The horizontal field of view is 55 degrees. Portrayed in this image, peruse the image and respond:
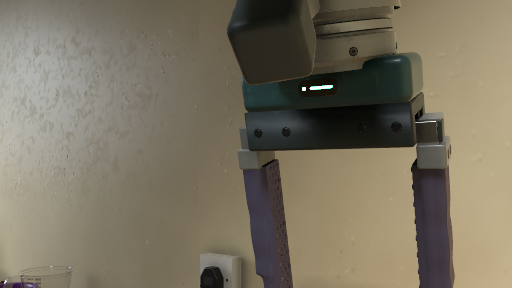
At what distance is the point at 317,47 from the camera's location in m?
0.208

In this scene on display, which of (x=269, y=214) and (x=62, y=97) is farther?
(x=62, y=97)

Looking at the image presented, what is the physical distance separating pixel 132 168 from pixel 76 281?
376 millimetres

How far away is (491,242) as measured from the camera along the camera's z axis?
0.703 metres

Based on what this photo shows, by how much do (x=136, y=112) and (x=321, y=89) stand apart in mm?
1031

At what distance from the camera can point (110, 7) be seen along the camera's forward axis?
1.287m

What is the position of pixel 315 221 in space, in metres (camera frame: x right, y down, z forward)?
(0.107, 0.139, 0.880)

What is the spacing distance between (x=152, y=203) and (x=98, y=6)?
569 millimetres

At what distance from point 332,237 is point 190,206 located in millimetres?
351

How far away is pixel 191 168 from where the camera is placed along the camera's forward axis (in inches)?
42.35

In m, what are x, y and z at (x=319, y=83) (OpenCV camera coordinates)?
(0.029, -0.027, 0.222)

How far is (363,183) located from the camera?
2.715 ft

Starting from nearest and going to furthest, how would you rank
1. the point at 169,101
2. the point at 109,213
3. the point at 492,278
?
1. the point at 492,278
2. the point at 169,101
3. the point at 109,213

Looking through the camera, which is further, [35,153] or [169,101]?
[35,153]

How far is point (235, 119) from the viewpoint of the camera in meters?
1.007

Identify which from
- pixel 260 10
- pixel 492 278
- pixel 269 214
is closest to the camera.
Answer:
pixel 260 10

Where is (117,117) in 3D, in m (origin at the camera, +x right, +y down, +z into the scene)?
(-0.352, -0.067, 1.244)

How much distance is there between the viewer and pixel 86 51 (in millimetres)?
1343

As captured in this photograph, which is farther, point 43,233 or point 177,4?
point 43,233

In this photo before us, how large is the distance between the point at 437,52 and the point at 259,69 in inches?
26.65

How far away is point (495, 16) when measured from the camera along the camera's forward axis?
716mm

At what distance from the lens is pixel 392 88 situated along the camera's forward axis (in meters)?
0.209

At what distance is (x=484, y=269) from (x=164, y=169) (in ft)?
2.284
